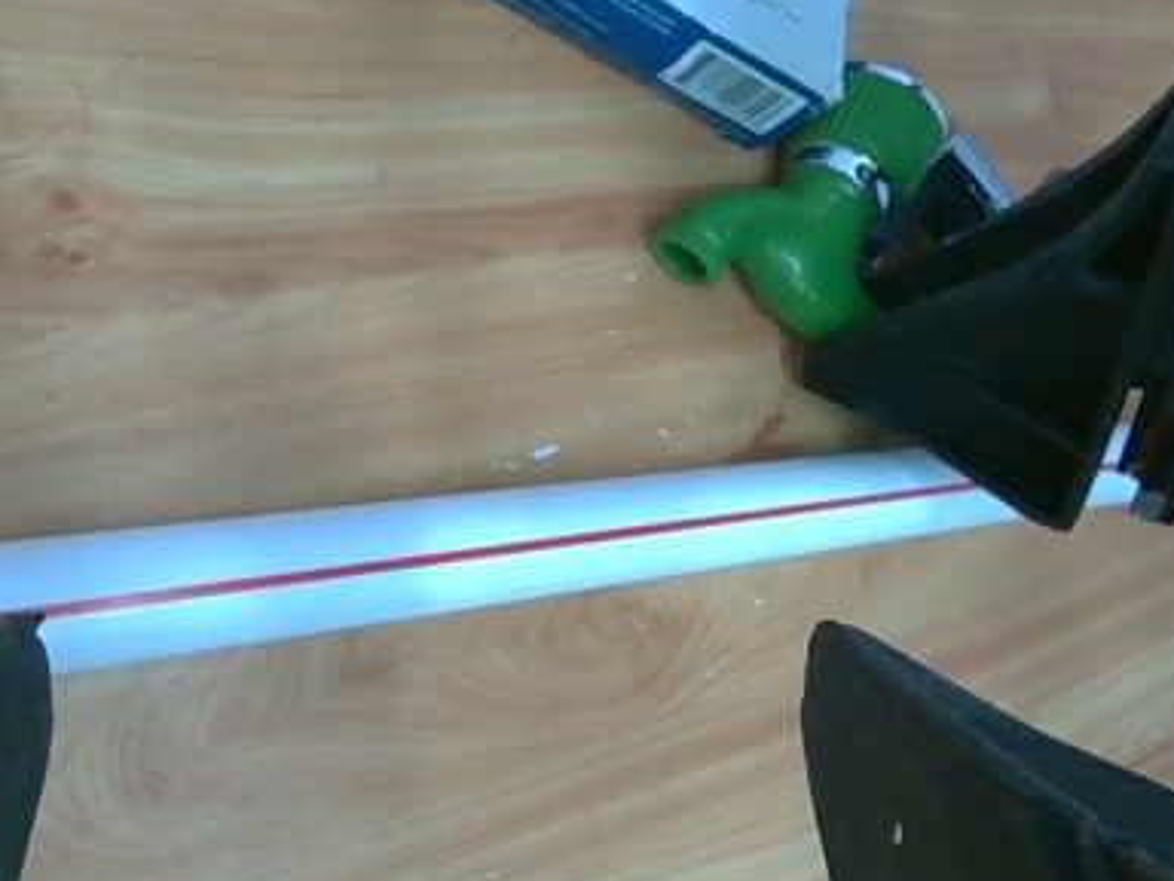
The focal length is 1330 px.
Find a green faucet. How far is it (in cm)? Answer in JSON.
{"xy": [784, 249], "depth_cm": 34.0}
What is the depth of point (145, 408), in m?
0.27
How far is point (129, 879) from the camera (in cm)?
26.0
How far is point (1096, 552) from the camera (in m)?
0.44
